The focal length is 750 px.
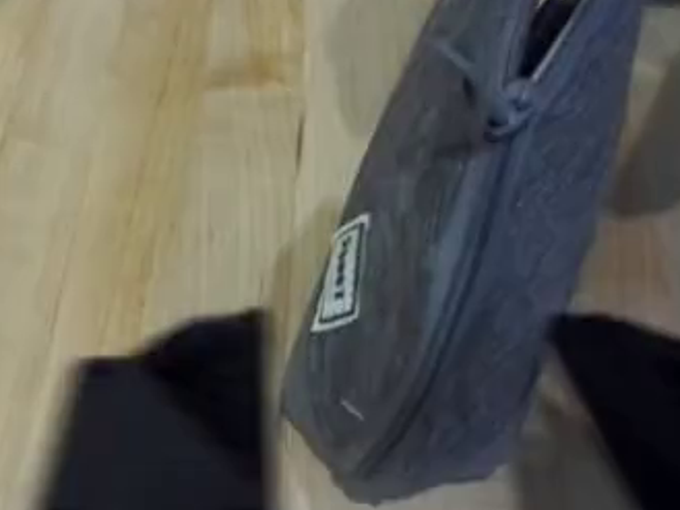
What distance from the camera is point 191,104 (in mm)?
337

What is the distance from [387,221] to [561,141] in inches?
2.00

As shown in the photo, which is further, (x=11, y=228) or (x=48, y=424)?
(x=11, y=228)

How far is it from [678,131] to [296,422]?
0.20 metres

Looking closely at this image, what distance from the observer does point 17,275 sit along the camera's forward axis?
0.957 feet

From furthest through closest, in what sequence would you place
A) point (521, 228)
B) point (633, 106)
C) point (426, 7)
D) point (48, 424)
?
point (426, 7), point (633, 106), point (48, 424), point (521, 228)

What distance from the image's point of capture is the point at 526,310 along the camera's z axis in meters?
0.22

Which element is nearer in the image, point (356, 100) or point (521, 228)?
point (521, 228)

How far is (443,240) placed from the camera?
7.71 inches

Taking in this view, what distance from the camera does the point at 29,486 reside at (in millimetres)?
249

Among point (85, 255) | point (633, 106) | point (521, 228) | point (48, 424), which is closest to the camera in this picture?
point (521, 228)

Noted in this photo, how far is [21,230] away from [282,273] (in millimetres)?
113

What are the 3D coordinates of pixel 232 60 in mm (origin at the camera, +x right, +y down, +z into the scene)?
(-51, -91, 350)

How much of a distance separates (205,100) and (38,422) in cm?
16.0

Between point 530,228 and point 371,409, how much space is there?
0.211 ft

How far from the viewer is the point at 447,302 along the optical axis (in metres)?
0.20

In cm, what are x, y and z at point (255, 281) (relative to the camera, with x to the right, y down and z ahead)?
(-3.3, 1.0, 29.0)

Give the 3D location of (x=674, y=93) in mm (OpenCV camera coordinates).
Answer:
(137, -67, 335)

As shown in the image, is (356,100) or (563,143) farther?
(356,100)

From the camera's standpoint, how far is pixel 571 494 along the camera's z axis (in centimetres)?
25.0

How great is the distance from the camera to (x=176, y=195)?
1.023 ft

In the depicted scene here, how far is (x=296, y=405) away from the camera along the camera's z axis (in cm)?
24.8

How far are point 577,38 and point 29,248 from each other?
0.22 metres
